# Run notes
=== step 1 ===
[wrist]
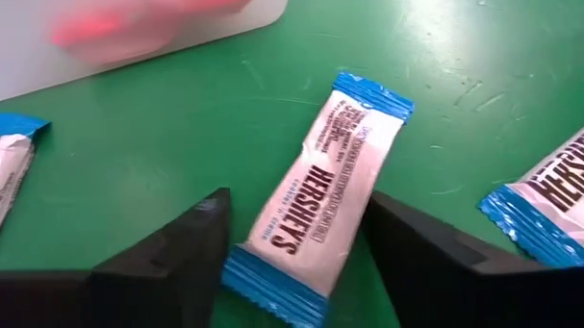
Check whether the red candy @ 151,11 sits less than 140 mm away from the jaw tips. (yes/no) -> yes
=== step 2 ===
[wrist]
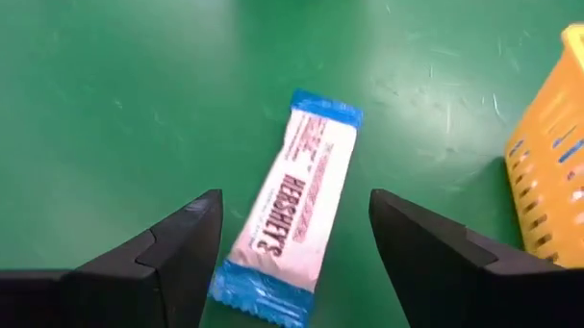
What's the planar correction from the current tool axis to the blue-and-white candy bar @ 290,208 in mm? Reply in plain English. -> In the wrist camera view, aligning the jaws with the blue-and-white candy bar @ 290,208 takes a move of 4 mm to the left and 6 mm down.
